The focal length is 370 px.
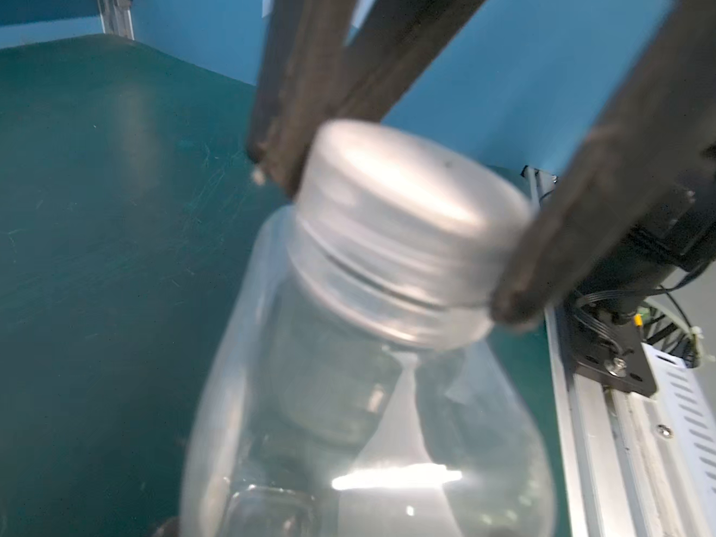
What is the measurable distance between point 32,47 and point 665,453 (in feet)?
2.538

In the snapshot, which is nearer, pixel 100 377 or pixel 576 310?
pixel 100 377

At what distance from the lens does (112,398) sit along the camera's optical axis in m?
0.178

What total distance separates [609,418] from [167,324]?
0.307 m

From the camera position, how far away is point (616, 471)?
0.741ft

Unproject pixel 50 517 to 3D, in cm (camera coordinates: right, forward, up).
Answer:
(-12.8, 13.6, -9.6)

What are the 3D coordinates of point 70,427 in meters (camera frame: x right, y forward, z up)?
(-0.139, 0.163, -0.071)

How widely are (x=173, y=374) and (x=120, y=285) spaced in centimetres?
7.8

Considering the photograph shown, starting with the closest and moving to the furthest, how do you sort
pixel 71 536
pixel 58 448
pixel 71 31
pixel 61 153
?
pixel 71 536, pixel 58 448, pixel 61 153, pixel 71 31

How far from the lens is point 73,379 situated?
0.180m

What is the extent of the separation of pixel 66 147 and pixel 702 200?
50.4 centimetres

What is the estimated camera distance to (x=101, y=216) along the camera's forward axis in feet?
0.905

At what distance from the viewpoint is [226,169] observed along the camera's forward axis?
368 millimetres

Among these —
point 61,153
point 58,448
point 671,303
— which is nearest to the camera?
point 58,448

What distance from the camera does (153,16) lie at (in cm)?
59.9

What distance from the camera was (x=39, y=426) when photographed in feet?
0.522

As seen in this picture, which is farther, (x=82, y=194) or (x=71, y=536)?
(x=82, y=194)

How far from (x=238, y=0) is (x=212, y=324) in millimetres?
514

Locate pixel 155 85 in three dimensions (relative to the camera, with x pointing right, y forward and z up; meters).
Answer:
(-0.257, 0.479, 0.214)

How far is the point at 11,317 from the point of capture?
0.644ft

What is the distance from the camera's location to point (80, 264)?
23.7cm

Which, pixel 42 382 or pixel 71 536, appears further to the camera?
pixel 42 382

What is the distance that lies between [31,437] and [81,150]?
26.8 centimetres
